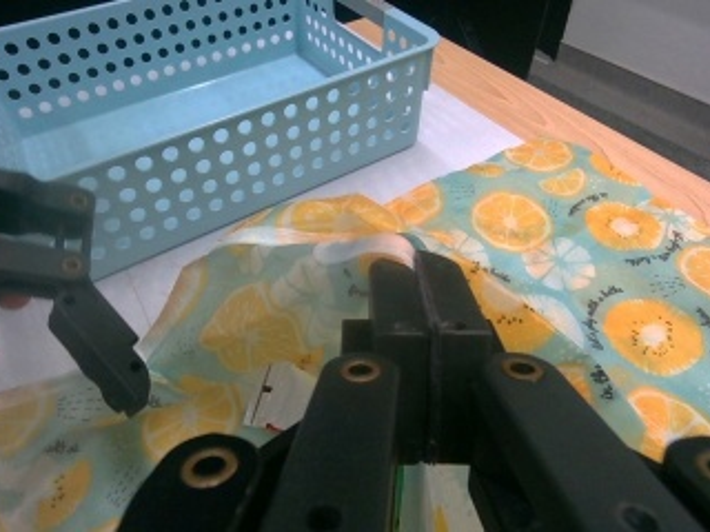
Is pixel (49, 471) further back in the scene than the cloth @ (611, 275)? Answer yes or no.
no
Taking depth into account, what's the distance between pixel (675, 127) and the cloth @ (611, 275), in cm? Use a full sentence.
The distance of pixel (675, 127) from the cloth @ (611, 275) is about 150.2 cm.
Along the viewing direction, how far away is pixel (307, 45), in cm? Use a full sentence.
Pixel (307, 45) lies at roughly 46.2 cm from the camera.
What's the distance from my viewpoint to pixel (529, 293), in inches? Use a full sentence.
The distance between the lens and pixel (529, 293) is 10.8 in.
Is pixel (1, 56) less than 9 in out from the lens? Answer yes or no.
no
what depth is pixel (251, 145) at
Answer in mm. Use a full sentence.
Measured from the camera, pixel (251, 145) is 292 mm away.
